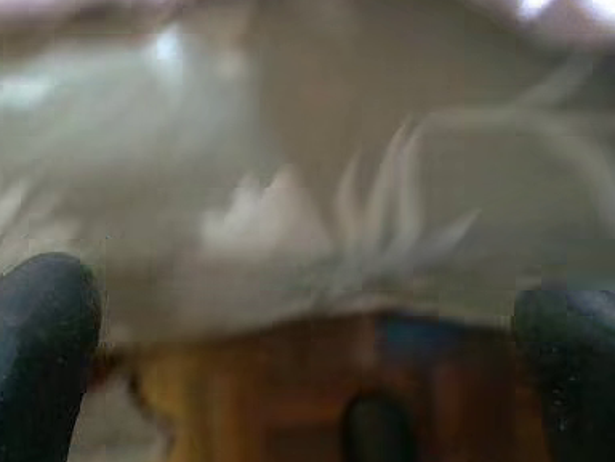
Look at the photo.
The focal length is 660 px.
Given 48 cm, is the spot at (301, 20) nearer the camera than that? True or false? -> True.
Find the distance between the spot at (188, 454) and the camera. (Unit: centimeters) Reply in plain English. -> The spot at (188, 454) is at a depth of 66.6 cm.
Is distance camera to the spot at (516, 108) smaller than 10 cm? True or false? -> False.
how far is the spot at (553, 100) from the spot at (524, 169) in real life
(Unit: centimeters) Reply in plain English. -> The 3D distance between the spot at (524, 169) and the spot at (553, 100) comes to 2.8 cm.
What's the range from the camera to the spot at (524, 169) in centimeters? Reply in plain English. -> The distance from the camera to the spot at (524, 169) is 26.1 cm.
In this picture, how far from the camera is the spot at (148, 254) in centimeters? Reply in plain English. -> The distance between the lens and the spot at (148, 254) is 27.6 cm.
